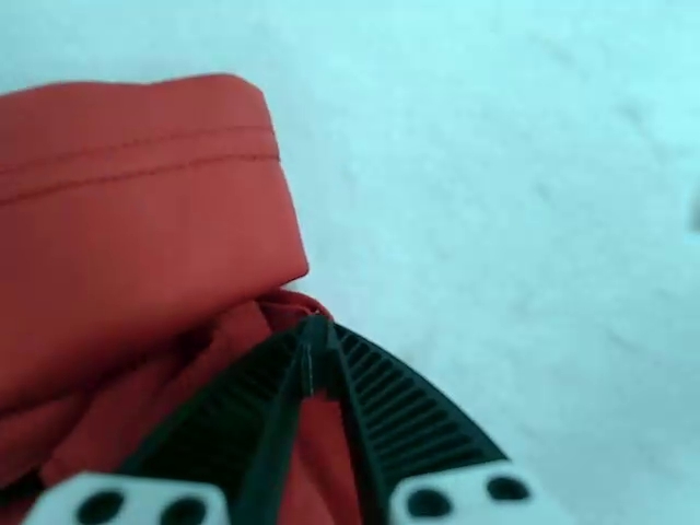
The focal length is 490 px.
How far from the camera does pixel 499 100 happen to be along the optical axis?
0.14 meters

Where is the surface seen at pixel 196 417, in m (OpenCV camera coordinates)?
(-0.029, 0.029, 0.093)

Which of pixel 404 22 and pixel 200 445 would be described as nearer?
pixel 200 445

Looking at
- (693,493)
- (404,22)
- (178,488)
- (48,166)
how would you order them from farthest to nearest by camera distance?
(693,493) → (404,22) → (48,166) → (178,488)

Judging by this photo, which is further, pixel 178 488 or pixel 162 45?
pixel 162 45

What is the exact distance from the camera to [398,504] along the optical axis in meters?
0.07

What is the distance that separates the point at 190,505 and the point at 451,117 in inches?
4.71

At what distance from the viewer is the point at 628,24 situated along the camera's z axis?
0.453 ft

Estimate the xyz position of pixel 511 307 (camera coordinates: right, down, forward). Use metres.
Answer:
(0.052, 0.014, 0.160)

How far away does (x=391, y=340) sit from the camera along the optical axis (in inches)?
6.45

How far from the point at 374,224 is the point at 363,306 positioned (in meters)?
0.03

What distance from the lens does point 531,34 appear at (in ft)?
0.46

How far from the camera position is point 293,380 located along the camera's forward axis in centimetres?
11.3

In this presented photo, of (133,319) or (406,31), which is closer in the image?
(133,319)

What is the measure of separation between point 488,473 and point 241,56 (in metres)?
0.12

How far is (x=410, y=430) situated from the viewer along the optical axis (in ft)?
0.30

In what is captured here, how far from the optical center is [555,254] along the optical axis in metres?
0.15

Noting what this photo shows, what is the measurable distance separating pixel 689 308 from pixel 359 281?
0.11 meters

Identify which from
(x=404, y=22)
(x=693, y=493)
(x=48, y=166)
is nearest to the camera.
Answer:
(x=48, y=166)

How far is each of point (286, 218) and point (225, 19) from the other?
0.213ft

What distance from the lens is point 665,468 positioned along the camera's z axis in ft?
0.57

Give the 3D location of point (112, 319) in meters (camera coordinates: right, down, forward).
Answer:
(-0.048, 0.011, 0.101)

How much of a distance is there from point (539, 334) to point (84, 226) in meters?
0.14
